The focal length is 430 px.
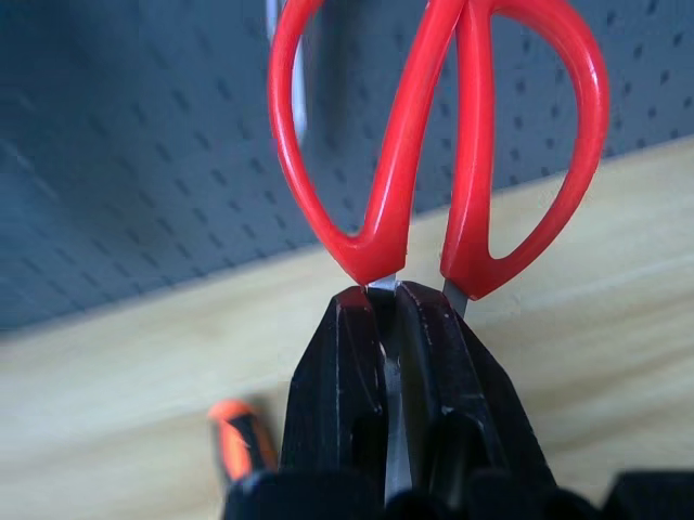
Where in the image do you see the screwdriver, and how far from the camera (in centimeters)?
(244,440), 21.9 centimeters

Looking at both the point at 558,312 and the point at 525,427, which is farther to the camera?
the point at 558,312

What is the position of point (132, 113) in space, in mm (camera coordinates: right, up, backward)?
(-116, 82, -231)

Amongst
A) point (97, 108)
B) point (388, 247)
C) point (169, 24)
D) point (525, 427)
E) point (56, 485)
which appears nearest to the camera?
point (525, 427)

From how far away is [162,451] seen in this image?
25.4cm

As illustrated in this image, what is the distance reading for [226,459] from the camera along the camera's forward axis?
8.53 inches

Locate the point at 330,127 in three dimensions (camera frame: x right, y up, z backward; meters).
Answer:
(-0.010, 0.081, -0.256)

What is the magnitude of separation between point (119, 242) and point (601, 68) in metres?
0.296

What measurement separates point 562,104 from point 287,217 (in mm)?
193

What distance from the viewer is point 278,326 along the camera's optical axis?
11.46 inches

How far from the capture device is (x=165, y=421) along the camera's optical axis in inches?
10.47

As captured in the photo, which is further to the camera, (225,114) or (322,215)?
(225,114)

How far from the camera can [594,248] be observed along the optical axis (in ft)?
0.868

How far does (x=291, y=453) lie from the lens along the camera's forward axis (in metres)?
0.062

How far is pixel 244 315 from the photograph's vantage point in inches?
12.03

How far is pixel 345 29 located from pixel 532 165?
163mm

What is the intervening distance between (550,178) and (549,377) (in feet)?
0.514

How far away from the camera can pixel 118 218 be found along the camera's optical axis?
282 millimetres
